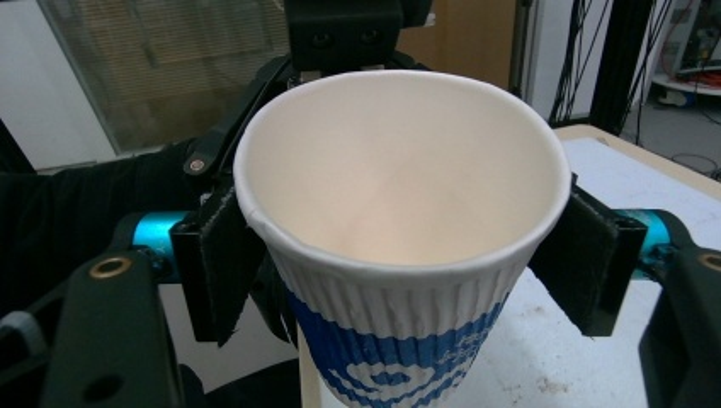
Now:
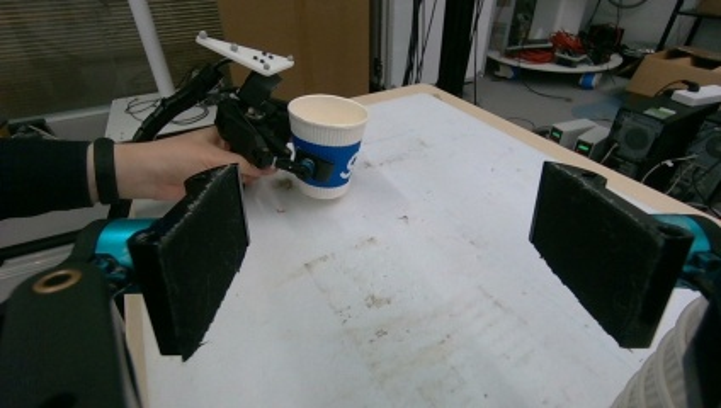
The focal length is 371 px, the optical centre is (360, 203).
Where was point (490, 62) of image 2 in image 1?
[655, 87]
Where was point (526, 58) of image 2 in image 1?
[707, 82]
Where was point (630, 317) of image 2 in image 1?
on the gripper
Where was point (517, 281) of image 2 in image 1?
out of view
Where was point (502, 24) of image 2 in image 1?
[674, 43]
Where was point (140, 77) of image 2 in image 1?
hidden
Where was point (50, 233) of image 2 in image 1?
hidden
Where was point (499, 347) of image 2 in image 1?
out of view
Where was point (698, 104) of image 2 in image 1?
out of view
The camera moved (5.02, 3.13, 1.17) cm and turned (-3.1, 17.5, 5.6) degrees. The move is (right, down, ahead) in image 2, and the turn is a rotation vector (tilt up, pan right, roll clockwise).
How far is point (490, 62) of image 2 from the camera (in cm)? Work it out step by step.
Match in image 1: (655, 87)
Lens distortion: small
Without the rotation = (655, 87) rotated by (3.1, -17.5, -5.6) degrees = (495, 66)
Disparity in x = 495 - 490 = 5 px, too small to triangulate
Estimated depth ~ 305.7 cm
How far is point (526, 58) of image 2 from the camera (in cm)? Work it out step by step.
Match in image 1: (707, 82)
Lens distortion: small
Without the rotation = (707, 82) rotated by (3.1, -17.5, -5.6) degrees = (531, 62)
Disparity in x = 531 - 526 = 5 px, too small to triangulate
Estimated depth ~ 290.5 cm
